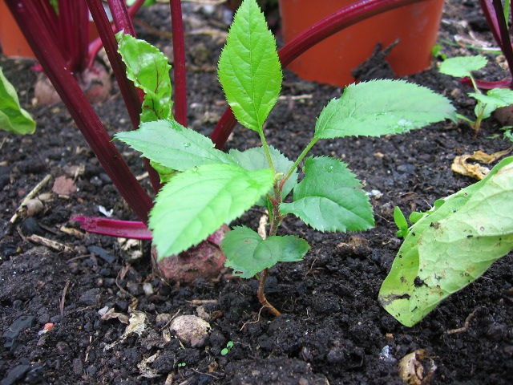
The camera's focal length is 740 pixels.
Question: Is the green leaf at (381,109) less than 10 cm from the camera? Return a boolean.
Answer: false

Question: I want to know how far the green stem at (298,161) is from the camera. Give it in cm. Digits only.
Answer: 27.4

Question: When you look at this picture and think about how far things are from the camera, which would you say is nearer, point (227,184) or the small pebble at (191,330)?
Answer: point (227,184)

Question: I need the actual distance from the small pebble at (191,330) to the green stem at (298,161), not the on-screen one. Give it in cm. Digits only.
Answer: 8.6

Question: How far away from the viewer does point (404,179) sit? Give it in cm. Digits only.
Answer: 37.3

